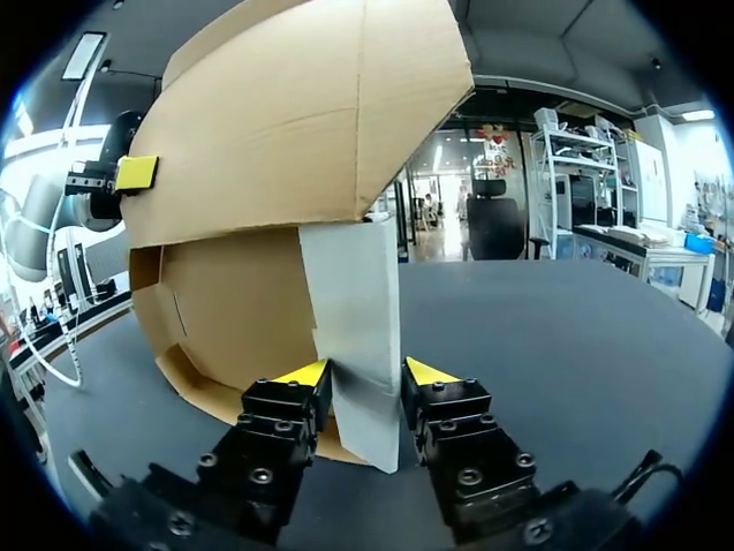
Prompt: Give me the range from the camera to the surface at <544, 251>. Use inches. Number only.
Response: 91.1

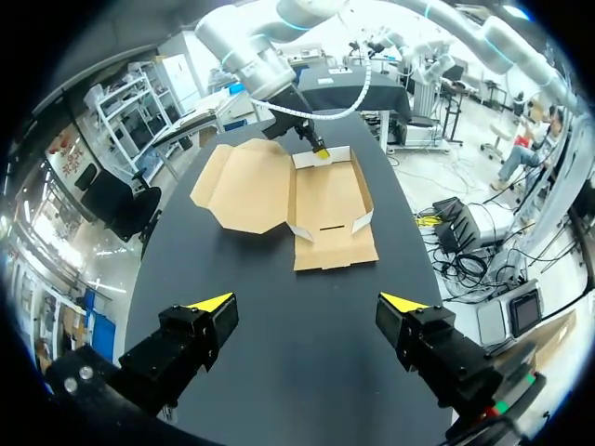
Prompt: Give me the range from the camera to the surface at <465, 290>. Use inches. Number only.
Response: 30.0

